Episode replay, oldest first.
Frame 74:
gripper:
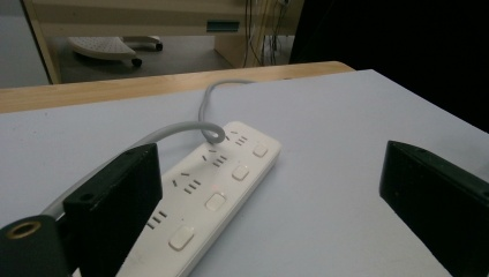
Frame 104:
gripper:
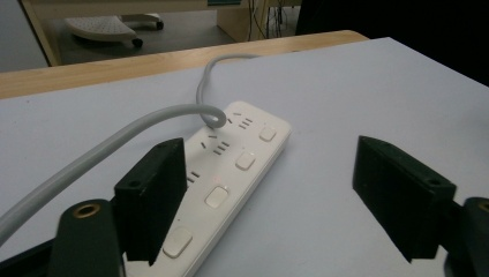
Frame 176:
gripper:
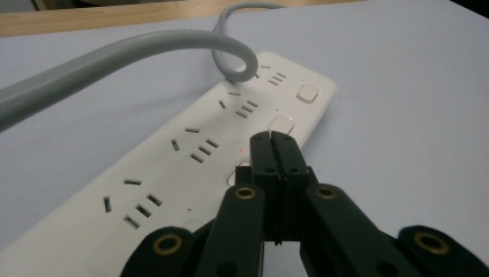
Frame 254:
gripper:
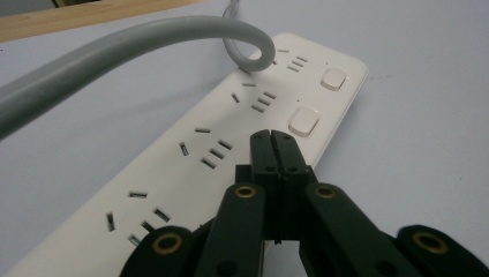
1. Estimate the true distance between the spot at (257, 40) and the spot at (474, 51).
245 millimeters
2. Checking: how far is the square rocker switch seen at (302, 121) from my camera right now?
130 millimeters
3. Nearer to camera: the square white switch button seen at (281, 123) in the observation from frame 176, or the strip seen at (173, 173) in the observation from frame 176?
the strip
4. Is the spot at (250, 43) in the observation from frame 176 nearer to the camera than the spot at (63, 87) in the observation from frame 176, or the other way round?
the spot at (63, 87) in the observation from frame 176
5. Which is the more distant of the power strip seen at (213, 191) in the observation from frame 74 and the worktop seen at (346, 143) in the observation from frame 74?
the worktop
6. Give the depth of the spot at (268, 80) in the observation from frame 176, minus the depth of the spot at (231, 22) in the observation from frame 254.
93 millimeters
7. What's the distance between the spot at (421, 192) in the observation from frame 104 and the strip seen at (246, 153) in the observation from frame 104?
155 millimeters
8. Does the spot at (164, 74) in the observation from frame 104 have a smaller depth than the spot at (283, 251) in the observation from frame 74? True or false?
false
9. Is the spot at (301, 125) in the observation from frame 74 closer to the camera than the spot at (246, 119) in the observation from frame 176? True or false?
false
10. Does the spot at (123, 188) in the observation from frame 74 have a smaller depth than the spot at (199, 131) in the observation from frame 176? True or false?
true
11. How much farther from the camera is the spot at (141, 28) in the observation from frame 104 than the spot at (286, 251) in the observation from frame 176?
1763 millimeters
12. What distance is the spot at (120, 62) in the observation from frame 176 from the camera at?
79 millimeters
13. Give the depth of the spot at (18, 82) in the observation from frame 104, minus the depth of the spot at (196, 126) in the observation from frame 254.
192 millimeters
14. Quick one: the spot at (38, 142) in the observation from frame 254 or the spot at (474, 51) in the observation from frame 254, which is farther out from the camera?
the spot at (474, 51) in the observation from frame 254
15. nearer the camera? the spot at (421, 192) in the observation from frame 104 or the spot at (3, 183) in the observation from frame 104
the spot at (421, 192) in the observation from frame 104
